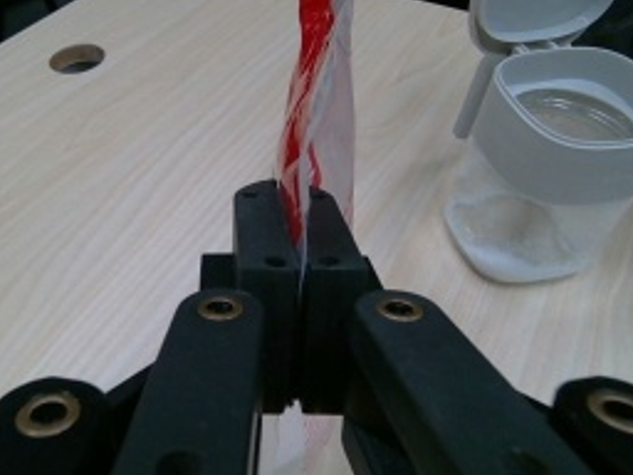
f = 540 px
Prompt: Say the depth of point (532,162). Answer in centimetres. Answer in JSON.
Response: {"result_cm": 25.7}

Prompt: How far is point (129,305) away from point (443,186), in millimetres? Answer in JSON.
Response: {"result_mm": 215}

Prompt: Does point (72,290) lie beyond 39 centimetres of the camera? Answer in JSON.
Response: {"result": false}

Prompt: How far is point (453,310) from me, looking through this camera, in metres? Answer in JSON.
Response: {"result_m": 0.304}

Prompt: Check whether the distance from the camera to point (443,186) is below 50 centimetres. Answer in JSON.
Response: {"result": true}

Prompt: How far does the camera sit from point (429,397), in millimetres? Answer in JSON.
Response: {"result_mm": 61}

